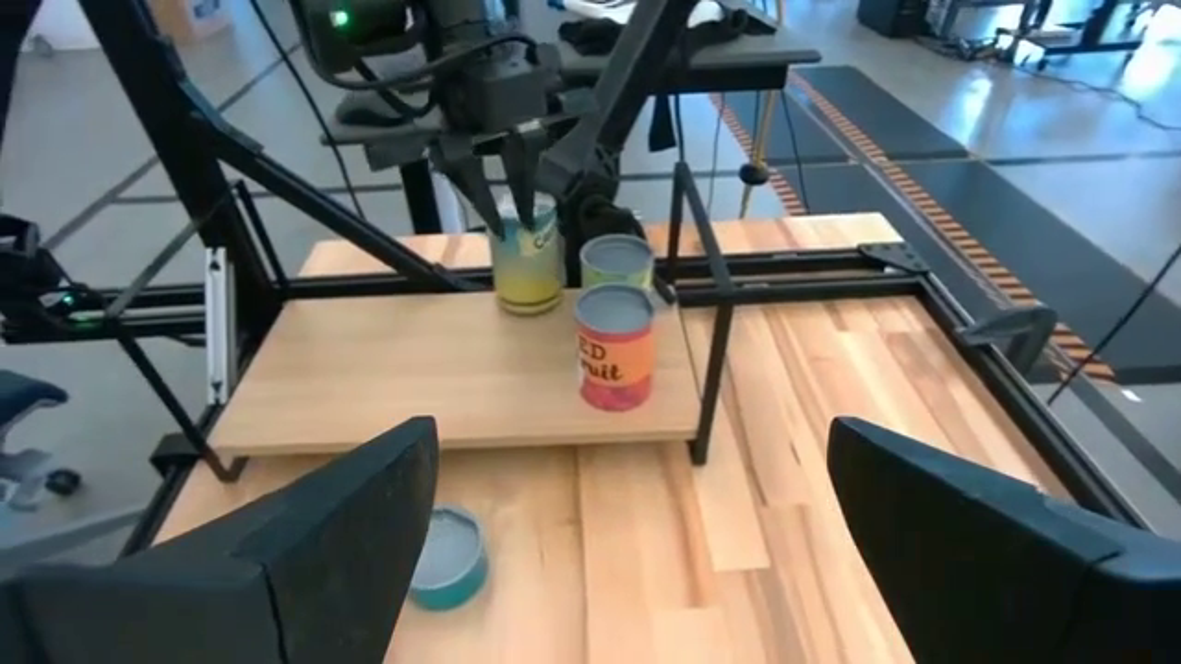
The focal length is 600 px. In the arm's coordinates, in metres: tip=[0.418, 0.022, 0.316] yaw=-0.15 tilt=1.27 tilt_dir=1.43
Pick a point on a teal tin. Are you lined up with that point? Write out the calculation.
Teal tin: pixel (449, 559)
Spot straight below the gripper: below the image
Gap right in the image ≈ -0.113 m
Gap up in the image ≈ 0.159 m
Image right, in the arm's axes = (cos(yaw), sin(yaw)) = (cos(-0.15), sin(-0.15)) = (0.989, -0.149)
Image up, in the arm's axes = (-sin(yaw), cos(yaw)) = (0.149, 0.989)
Move = gap right * image right + gap up * image up = -0.113 * (0.989, -0.149) + 0.159 * (0.149, 0.989) = (-0.088, 0.174) m
New position = tip + move = (0.418, 0.022) + (-0.088, 0.174) = (0.330, 0.196) m
Distance to move = sqrt((-0.088)^2 + 0.174^2) = 0.195 m
Lined up (within 0.02 m)? 0.195 >= 0.02, so no
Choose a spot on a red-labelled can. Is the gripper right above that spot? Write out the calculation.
Red-labelled can: pixel (615, 362)
Spot straight below the gripper: below the image
Gap right in the image ≈ 0.007 m
Gap up in the image ≈ 0.276 m
Image right, in the arm's axes = (cos(yaw), sin(yaw)) = (cos(-0.15), sin(-0.15)) = (0.989, -0.149)
Image up, in the arm's axes = (-sin(yaw), cos(yaw)) = (0.149, 0.989)
Move = gap right * image right + gap up * image up = 0.007 * (0.989, -0.149) + 0.276 * (0.149, 0.989) = (0.048, 0.272) m
New position = tip + move = (0.418, 0.022) + (0.048, 0.272) = (0.466, 0.294) m
Distance to move = sqrt(0.048^2 + 0.272^2) = 0.276 m
Lined up (within 0.02 m)? 0.276 >= 0.02, so no
